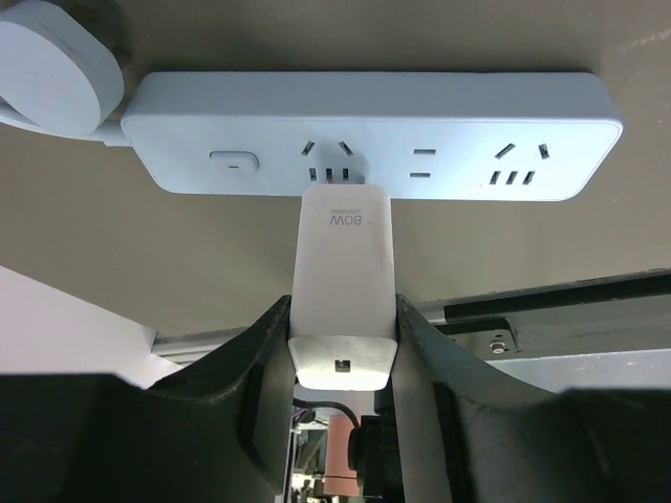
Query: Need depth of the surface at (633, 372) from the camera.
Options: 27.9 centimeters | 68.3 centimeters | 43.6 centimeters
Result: 43.6 centimeters
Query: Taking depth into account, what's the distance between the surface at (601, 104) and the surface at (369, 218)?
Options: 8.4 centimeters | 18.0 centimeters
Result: 8.4 centimeters
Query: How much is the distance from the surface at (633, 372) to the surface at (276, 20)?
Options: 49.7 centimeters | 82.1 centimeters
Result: 49.7 centimeters
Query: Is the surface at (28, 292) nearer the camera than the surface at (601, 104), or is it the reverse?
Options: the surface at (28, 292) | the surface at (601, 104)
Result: the surface at (601, 104)
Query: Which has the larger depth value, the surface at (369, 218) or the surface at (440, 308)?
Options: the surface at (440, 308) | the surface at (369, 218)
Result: the surface at (440, 308)
